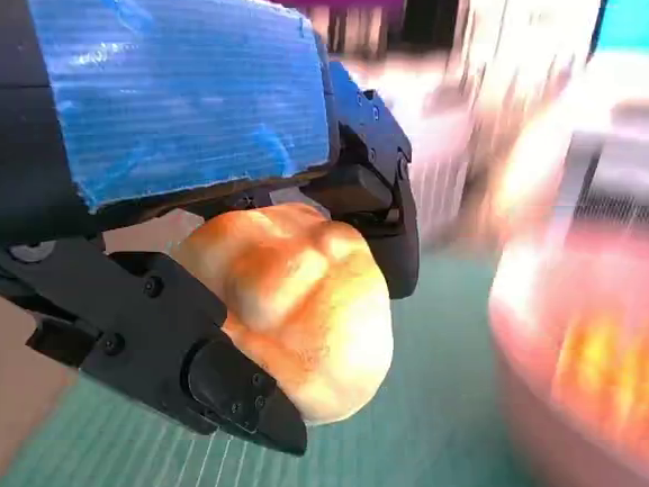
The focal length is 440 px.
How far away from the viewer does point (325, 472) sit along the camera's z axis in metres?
0.230

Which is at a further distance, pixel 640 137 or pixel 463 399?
pixel 640 137

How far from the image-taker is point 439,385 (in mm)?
290

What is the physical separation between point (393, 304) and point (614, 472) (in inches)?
9.03

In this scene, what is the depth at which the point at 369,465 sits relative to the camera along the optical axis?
0.771ft

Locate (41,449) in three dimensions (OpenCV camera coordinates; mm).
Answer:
(-152, 110, 235)

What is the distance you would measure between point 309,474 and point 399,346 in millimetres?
123

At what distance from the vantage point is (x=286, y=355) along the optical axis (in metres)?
0.111

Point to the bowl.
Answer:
[583, 388]

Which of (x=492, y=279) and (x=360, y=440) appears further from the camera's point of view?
(x=492, y=279)

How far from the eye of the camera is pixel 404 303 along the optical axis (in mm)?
377

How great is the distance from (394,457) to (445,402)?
0.056 metres

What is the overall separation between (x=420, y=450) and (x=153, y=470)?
0.143 meters

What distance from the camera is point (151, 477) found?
0.224 metres

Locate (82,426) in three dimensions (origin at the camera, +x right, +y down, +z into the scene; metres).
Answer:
(-0.137, 0.104, 0.248)

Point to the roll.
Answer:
(297, 304)

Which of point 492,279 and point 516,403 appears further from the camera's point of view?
point 492,279

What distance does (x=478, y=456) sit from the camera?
0.243 meters

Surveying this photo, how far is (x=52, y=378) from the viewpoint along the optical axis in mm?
278
